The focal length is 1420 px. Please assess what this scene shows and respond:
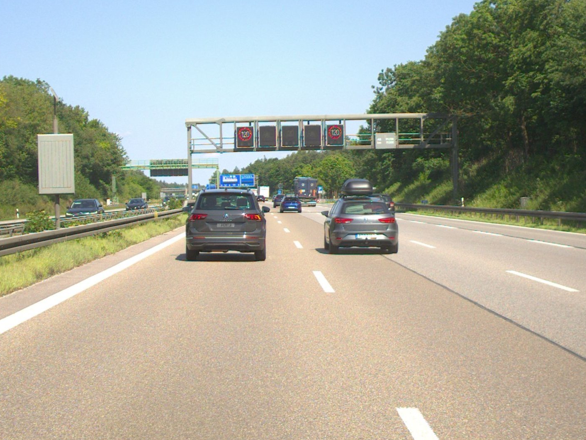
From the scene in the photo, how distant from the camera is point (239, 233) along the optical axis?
29.7 m

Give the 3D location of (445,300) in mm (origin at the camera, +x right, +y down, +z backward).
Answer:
(2177, 1138, -20370)

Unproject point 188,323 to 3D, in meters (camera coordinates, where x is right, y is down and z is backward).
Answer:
(-1.23, 1.21, -16.67)

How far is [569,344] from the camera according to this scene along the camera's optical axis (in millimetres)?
14437

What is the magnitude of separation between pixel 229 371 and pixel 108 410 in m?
2.36

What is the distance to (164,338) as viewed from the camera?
14928mm

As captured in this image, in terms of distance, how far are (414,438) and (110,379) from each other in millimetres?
3578

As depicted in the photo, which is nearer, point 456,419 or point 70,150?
point 456,419

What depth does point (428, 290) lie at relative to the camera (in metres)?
22.2

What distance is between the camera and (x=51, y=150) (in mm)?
39929

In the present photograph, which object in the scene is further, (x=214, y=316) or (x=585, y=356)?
(x=214, y=316)

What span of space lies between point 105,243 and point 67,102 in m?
8.40

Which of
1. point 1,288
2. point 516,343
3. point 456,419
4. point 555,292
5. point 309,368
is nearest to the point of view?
point 456,419

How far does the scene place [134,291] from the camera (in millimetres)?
21848

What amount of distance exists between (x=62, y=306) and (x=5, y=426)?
951 cm

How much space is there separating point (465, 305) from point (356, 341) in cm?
496

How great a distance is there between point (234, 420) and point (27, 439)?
1.47 meters

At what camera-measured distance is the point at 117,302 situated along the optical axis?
19.7 metres

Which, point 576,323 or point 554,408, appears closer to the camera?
point 554,408

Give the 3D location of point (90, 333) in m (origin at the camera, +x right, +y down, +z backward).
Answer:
(-2.20, 1.23, -15.40)

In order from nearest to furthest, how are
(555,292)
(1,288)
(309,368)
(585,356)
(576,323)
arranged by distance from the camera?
1. (309,368)
2. (585,356)
3. (576,323)
4. (1,288)
5. (555,292)

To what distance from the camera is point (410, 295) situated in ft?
69.6

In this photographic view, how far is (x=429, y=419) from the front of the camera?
965 cm
